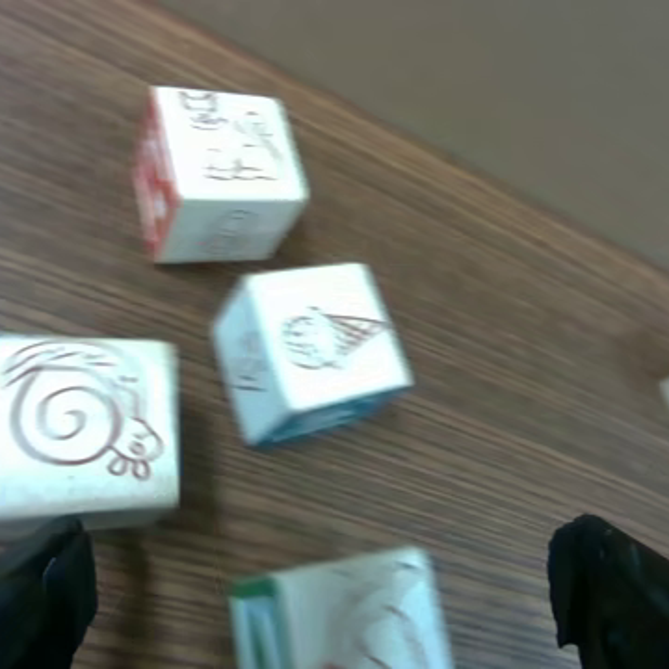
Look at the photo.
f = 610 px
**If the pale wooden cube @ [305, 341] and the white cube @ [78, 452] swapped places, which one would move rightward in the picture, the white cube @ [78, 452] or the pale wooden cube @ [305, 341]?**
The white cube.

**If you number the objects in this photo along a horizontal line so that the white cube @ [78, 452] gets a smaller number than the pale wooden cube @ [305, 341], do you start counting from the right or left?**
Left.

